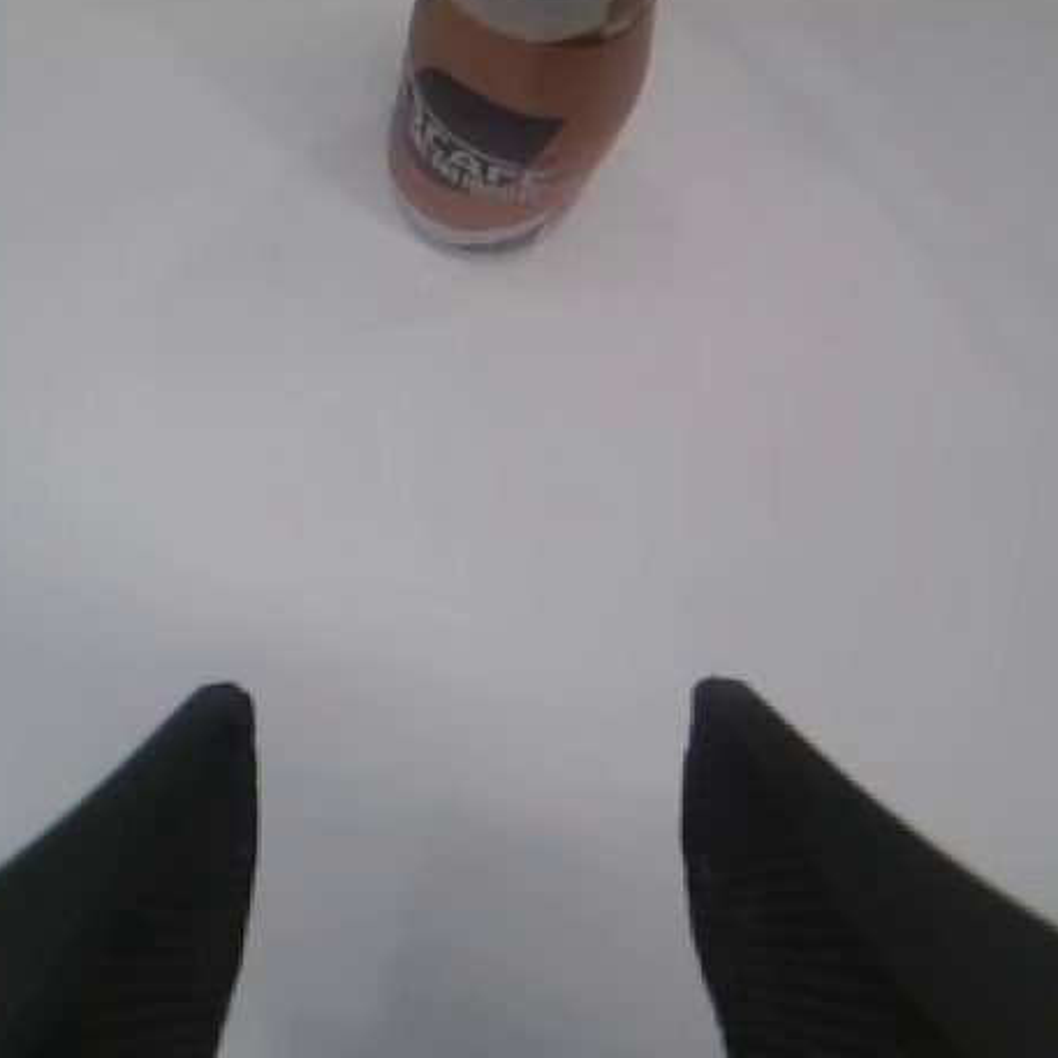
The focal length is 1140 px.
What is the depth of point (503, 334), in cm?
31.5
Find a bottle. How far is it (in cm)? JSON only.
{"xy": [531, 38], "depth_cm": 22.0}
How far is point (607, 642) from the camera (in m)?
0.31
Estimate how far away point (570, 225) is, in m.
0.32
